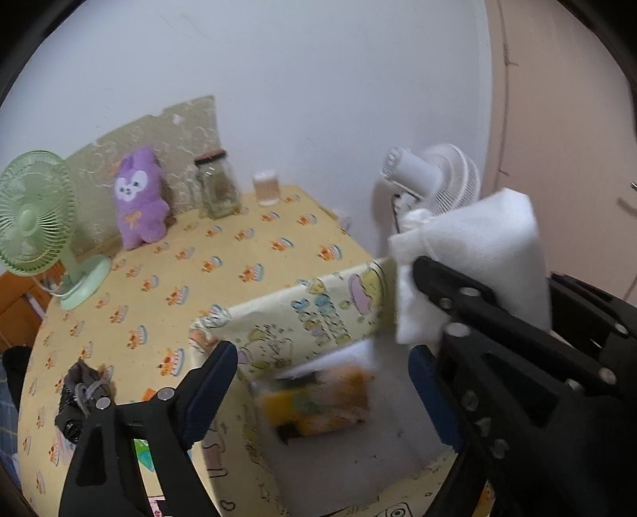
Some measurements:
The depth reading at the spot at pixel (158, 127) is 39.7 centimeters.
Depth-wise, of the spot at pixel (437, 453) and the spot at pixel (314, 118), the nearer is the spot at pixel (437, 453).
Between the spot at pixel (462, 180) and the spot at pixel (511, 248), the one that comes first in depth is the spot at pixel (511, 248).
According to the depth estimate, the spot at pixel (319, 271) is 33.7 centimeters from the camera.
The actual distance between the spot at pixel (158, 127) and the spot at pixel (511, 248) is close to 65.3 centimeters.
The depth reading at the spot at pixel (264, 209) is 50.8 centimeters.
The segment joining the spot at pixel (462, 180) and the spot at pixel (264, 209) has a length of 49.2 centimeters.
